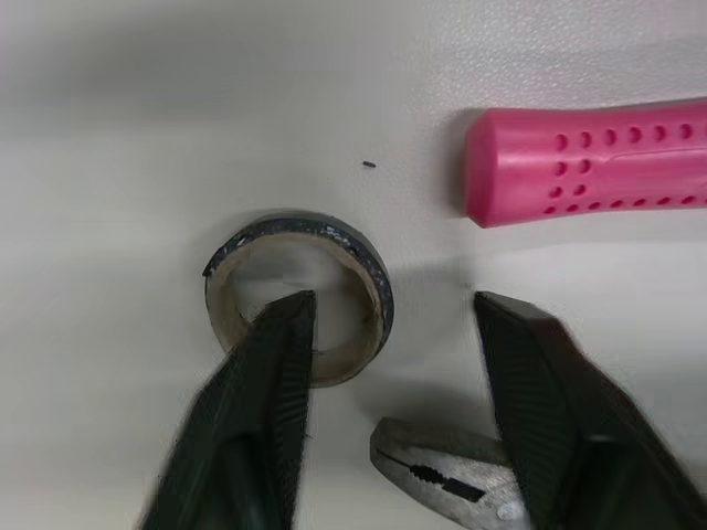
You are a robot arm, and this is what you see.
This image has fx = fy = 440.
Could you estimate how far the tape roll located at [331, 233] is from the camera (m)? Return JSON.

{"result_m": 0.09}

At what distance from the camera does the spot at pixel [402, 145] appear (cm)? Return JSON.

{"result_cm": 9}

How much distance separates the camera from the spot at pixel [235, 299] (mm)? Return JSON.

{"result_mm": 101}

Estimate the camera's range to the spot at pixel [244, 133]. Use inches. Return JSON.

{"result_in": 3}

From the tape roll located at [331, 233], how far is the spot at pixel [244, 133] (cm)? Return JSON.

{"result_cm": 3}

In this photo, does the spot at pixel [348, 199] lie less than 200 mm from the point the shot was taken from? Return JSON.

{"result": true}

